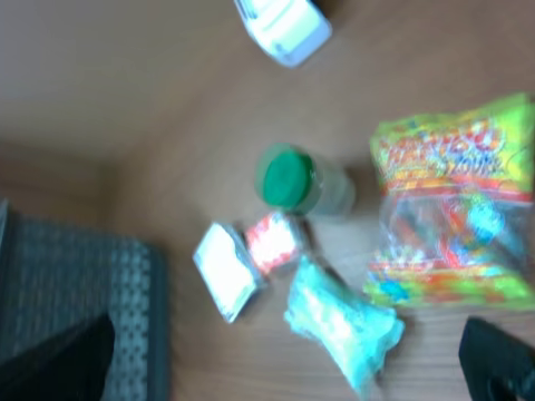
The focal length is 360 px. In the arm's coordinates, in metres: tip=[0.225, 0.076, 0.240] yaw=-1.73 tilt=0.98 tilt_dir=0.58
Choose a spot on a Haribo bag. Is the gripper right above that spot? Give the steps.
Haribo bag: at (451, 157)
Spot straight below the gripper: (527, 303)
Gap right in the picture ~ -0.030 m
Gap up in the picture ~ 0.113 m
Picture right, in the arm's axes = (cos(yaw), sin(yaw)) = (cos(-1.73), sin(-1.73)) = (-0.159, -0.987)
Picture up, in the arm's axes = (-sin(yaw), cos(yaw)) = (0.987, -0.159)
Move = gap right * picture right + gap up * picture up = -0.030 * (-0.159, -0.987) + 0.113 * (0.987, -0.159) = (0.116, 0.012) m
Goal = tip + move = (0.225, 0.076) + (0.116, 0.012) = (0.341, 0.088) m
Distance to move = sqrt(0.116**2 + 0.012**2) = 0.117 m
Lined up (within 0.02 m)? 0.117 >= 0.02, so no
